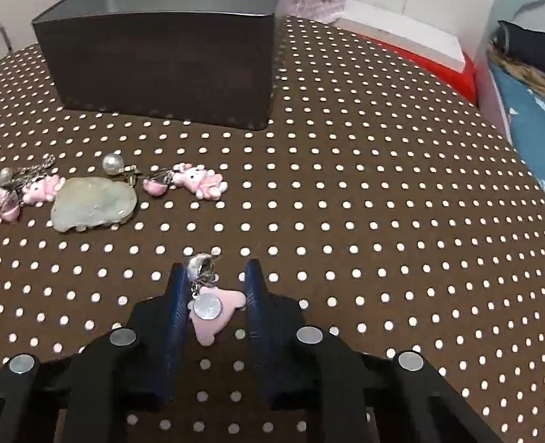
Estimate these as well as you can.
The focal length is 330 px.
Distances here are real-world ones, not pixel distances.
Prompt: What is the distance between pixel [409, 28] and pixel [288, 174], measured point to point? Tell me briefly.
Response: Estimated: 1.289 m.

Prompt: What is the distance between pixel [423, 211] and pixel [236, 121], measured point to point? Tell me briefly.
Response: Estimated: 0.112 m.

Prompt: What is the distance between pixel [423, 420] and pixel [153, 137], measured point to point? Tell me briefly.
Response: Estimated: 0.177 m.

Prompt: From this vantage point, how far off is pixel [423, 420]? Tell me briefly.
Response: 0.056 m.

